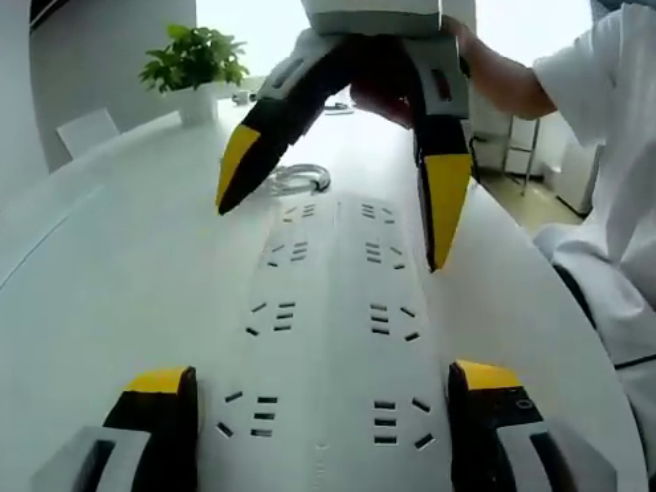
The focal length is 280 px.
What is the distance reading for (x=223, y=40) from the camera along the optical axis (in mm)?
664

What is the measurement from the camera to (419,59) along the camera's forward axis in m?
0.121

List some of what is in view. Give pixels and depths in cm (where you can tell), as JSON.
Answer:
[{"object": "white desk", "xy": [78, 267], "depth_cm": 19.0}, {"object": "wide white power strip", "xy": [331, 334], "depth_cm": 10.9}, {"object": "potted plant", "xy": [195, 61], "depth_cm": 63.1}, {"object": "white shirt", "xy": [647, 175]}]

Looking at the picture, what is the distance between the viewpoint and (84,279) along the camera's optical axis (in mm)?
176

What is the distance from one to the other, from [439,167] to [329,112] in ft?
2.350

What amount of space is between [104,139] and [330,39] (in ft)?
4.917

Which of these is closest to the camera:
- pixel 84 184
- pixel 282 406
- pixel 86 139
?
pixel 282 406

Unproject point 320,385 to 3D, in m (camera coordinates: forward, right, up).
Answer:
(0.091, -0.002, -0.050)

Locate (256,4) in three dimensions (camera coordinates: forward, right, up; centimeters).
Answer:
(161.8, -57.0, 199.1)

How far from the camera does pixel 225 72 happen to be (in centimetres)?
71.1

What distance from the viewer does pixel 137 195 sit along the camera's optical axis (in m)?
0.313

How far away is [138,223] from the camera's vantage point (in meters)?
0.252

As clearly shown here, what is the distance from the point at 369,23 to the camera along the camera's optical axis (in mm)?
122

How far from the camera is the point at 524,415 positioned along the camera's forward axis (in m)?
0.058

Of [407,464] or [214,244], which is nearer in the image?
[407,464]

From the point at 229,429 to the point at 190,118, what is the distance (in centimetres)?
90.9

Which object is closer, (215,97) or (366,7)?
(366,7)

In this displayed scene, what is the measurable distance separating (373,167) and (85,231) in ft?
1.225
